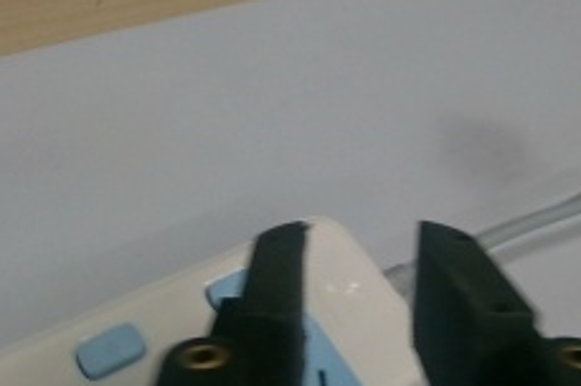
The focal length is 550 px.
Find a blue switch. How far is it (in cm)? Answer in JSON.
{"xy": [115, 349], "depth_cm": 15.8}
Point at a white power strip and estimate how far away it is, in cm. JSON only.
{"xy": [64, 382], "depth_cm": 15.0}
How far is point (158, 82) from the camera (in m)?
0.269
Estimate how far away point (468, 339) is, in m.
0.077
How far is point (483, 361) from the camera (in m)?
0.074
